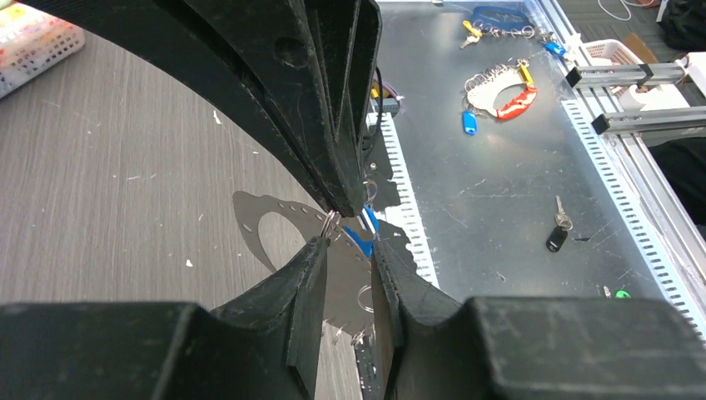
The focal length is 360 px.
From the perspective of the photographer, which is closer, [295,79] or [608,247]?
[295,79]

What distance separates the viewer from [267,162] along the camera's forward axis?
1.758ft

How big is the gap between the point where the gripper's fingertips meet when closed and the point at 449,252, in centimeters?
39.0

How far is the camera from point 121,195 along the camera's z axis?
1.591 ft

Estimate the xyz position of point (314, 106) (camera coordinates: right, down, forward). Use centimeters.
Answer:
(-1.1, -2.7, 10.0)

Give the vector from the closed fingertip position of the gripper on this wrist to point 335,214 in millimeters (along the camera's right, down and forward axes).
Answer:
(-4, -13, -3)

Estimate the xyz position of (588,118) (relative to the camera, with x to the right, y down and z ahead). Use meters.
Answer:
(0.437, -0.155, 0.661)

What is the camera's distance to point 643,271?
536 mm

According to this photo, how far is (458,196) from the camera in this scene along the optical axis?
551mm

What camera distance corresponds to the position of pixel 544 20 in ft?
2.54

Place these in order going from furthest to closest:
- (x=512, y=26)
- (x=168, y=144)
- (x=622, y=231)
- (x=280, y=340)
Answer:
(x=512, y=26) → (x=622, y=231) → (x=168, y=144) → (x=280, y=340)

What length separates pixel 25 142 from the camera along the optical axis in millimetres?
499

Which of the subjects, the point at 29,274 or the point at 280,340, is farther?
the point at 29,274

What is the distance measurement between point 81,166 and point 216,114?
198 mm

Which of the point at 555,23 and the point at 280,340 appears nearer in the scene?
the point at 280,340

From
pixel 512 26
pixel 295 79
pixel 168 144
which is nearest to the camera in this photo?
pixel 295 79

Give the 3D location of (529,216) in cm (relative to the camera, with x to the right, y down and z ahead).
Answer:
(27.3, 2.1, 55.3)

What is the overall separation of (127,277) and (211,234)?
0.11m

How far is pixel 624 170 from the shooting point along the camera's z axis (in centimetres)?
61.9

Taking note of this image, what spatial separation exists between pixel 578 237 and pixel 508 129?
0.21m

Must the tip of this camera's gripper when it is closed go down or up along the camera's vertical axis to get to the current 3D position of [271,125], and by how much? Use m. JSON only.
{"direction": "up", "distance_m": 0.041}

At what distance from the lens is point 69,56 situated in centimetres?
57.2

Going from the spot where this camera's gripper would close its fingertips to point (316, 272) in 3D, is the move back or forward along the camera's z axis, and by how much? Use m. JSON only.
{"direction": "back", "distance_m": 0.036}

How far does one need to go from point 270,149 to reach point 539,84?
71.8 centimetres

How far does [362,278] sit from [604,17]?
8.878 ft

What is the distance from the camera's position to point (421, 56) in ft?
2.23

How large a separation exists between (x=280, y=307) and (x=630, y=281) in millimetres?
625
